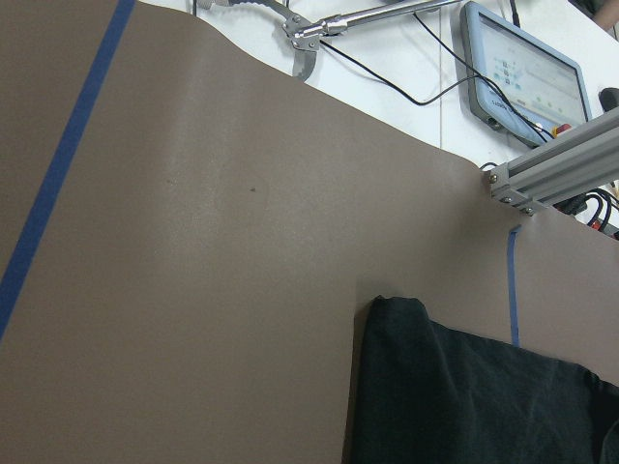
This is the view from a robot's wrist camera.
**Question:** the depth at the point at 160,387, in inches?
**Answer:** 10.2 inches.

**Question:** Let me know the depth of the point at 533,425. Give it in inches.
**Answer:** 14.8 inches.

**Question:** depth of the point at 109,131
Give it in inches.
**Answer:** 11.4 inches.

